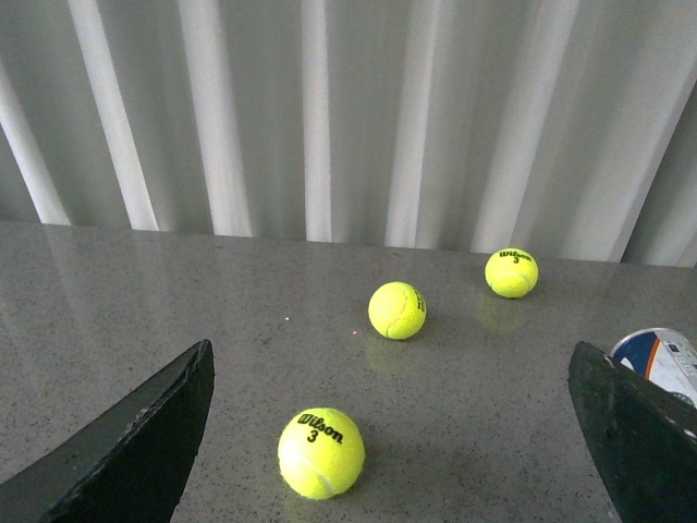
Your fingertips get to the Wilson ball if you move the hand 2.8 centimeters to the left, 20.8 centimeters down and 13.2 centimeters forward.
